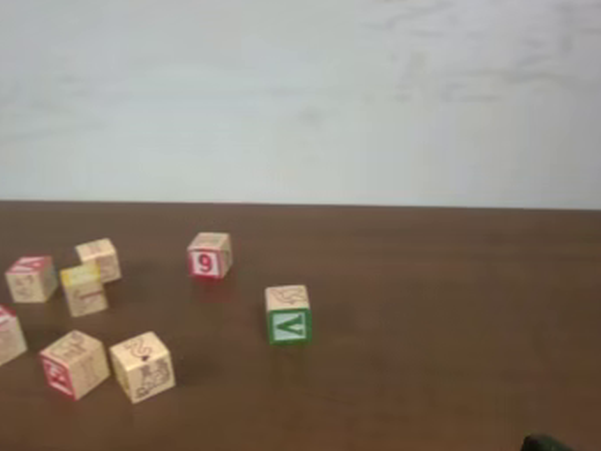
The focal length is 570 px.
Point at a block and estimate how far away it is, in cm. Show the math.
Pixel: (141, 356)
Endpoints: (131, 338), (154, 394)
Apparent span = √((154 − 131)² + (394 − 338)²) = 61 px
True span ≈ 3.9 cm
Distance from the camera = focal length × true span / apparent span = 570 × 3.9 / 61 = 36.4 cm
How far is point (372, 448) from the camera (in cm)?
32.2
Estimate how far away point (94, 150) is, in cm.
66.7
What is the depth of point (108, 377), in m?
0.40
